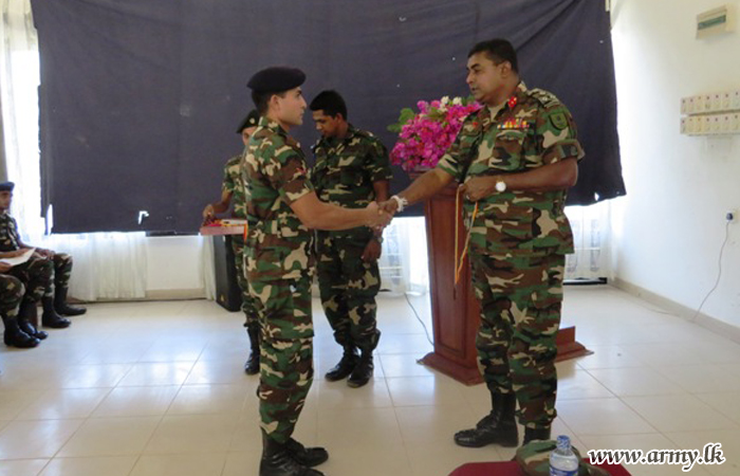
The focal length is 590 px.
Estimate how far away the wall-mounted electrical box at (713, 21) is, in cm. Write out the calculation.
Edge pixels: (695, 25), (735, 17)
Actual span ~ 25.7 cm
Apparent span = sqrt((735 - 695)**2 + (25 - 17)**2) = 41 px
Depth = focal length * actual span / apparent span = 590 * 25.7 / 41 = 369.8 cm
